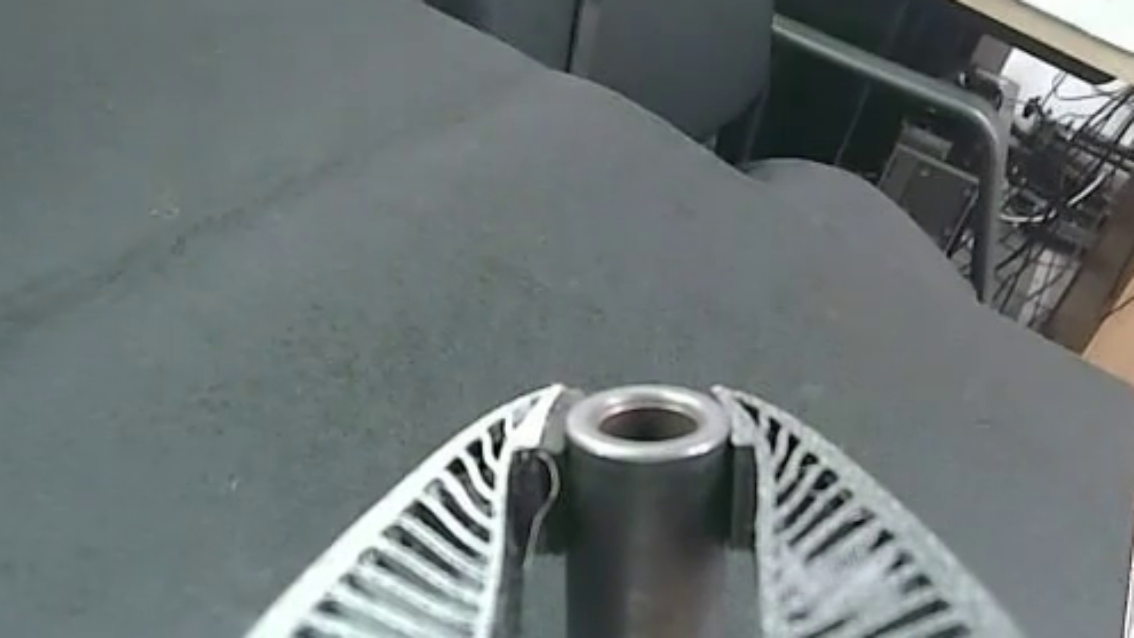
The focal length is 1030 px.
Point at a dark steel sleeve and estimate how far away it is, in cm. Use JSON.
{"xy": [645, 554], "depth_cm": 12.1}
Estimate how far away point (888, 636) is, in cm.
9.1
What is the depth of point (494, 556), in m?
0.10
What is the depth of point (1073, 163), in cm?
180.5
